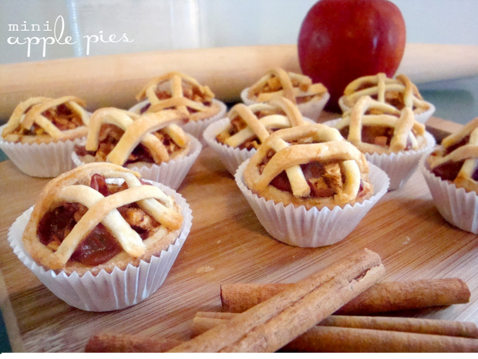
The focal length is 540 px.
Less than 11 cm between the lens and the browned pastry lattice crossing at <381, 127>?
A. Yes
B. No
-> B. No
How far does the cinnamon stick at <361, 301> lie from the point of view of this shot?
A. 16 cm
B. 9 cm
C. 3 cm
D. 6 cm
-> A. 16 cm
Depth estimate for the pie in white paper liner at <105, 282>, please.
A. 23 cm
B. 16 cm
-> B. 16 cm
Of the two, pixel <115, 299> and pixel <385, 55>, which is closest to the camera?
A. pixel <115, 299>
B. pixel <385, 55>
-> A. pixel <115, 299>
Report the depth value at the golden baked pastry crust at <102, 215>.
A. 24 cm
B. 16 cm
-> B. 16 cm
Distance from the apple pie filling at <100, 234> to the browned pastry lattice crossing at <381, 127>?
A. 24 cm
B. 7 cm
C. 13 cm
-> C. 13 cm
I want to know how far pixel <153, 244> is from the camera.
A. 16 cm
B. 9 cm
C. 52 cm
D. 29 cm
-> A. 16 cm
